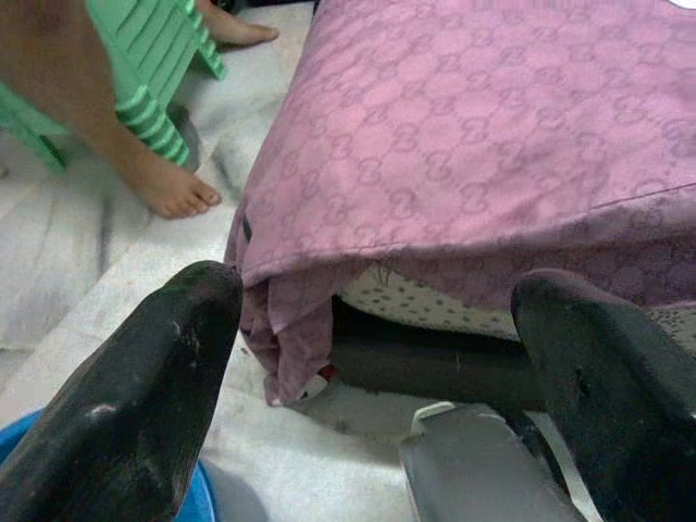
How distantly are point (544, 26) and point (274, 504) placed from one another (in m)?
0.565

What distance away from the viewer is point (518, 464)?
0.210 metres

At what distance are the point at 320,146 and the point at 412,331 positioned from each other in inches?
9.03

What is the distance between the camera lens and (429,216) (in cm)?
20.0

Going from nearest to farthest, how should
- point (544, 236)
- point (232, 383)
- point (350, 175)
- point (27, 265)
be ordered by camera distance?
point (544, 236)
point (350, 175)
point (232, 383)
point (27, 265)

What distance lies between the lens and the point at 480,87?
0.721 ft

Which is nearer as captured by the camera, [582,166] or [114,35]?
[582,166]

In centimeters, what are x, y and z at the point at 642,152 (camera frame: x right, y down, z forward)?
(12.2, -4.6, 18.5)

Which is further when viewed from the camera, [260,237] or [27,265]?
[27,265]

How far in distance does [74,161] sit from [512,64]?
3.228 feet

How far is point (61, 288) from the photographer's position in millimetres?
784

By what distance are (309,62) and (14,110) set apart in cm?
78.6

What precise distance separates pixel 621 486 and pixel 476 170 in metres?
0.156

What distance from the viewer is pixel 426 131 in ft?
0.695

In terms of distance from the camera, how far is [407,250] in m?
0.201

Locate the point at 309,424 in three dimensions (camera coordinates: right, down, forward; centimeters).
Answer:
(-5.8, 21.7, 58.5)

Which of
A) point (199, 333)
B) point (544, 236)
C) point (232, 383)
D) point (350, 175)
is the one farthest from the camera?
point (232, 383)

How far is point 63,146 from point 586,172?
1084mm

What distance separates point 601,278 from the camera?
0.195 meters

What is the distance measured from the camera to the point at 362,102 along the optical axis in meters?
0.231

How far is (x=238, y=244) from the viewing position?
0.925 feet

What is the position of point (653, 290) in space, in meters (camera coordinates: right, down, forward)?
(0.130, 0.013, 0.191)

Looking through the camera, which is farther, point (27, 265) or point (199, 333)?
point (27, 265)
